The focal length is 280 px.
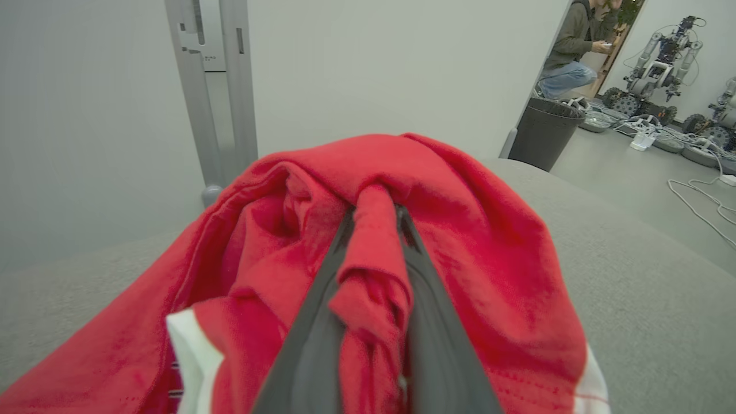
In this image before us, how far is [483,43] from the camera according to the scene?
724 millimetres

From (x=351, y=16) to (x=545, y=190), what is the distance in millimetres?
436

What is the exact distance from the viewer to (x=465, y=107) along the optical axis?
2.698 ft

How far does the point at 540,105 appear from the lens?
48.51 inches

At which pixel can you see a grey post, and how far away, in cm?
[213,87], 43.5 cm

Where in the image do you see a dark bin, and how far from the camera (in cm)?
(543, 134), 117.2 cm

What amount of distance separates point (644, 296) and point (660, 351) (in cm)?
6.6

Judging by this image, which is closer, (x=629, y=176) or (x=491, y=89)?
(x=491, y=89)

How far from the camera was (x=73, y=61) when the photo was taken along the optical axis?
0.324m

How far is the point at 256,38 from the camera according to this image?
1.392 feet

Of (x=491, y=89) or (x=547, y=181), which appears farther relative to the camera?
(x=491, y=89)

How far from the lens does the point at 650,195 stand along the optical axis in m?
1.426

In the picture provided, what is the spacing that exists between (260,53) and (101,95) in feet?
0.728

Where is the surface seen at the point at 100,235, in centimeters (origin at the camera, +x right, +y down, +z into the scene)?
(-43.3, 5.9, 44.2)

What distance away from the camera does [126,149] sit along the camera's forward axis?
40.6 cm

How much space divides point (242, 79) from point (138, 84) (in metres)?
0.140

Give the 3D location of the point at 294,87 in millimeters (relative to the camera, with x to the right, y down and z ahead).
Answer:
(-128, -199, 498)

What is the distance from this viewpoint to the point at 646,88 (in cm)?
257.0

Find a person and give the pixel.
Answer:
(568,52)

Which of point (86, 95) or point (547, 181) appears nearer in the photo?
point (86, 95)
